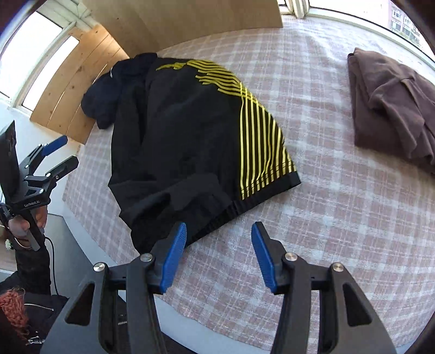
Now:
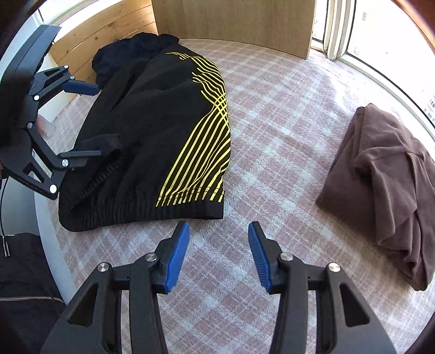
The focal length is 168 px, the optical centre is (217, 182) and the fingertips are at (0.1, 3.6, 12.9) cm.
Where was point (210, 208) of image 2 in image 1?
[292, 179]
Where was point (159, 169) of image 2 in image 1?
[228, 168]
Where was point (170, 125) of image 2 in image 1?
[211, 129]
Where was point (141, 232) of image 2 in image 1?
[235, 228]
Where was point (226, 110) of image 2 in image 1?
[254, 97]
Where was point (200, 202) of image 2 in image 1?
[283, 177]
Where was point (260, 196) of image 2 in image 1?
[316, 155]
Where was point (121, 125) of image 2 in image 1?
[163, 148]
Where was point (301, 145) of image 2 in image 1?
[324, 104]
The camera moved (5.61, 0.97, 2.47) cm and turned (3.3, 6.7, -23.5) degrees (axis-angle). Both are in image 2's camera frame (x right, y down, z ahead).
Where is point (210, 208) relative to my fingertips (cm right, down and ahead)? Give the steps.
In image 1: (292, 179)
Lens distortion: too large to triangulate
Depth by eye ≈ 14.8 cm
Right of the camera = (x - centre x) × depth / focal length = (210 - 217) × 14.8 / 168 = -0.6 cm
Down from the camera = (y - centre y) × depth / focal length = (208 - 182) × 14.8 / 168 = 2.3 cm
From the fingertips = (right, down, depth) - fingertips = (-0.6, 2.3, 14.8) - (0.1, 3.6, 12.9) = (-0.7, -1.3, 1.9) cm
Between the fingers? no
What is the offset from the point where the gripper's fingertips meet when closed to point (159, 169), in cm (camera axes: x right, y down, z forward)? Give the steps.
In image 1: (228, 168)
Lens distortion: small
With the camera's turn undone = (228, 168) rotated by (-3.3, -6.7, 23.5) degrees = (212, 179)
Shift in x = 212 - 159 = 53 px
Pixels from centre = 212 - 217 = -5 px
Depth = (focal length × move right - pixels from centre × move ahead) / shift = (168 × 5.61 - (-5) × 2.47) / 53 = (942.48 - (-12.35)) / 53 = 954.83 / 53 = 18.0 cm
Right of the camera ≈ -6.5 cm
Down from the camera ≈ -1.5 cm
From the fingertips = (right, down, depth) - fingertips = (-6.5, -1.5, 18.0) - (0.1, 3.6, 12.9) = (-6.6, -5.1, 5.1) cm
Between the fingers? no
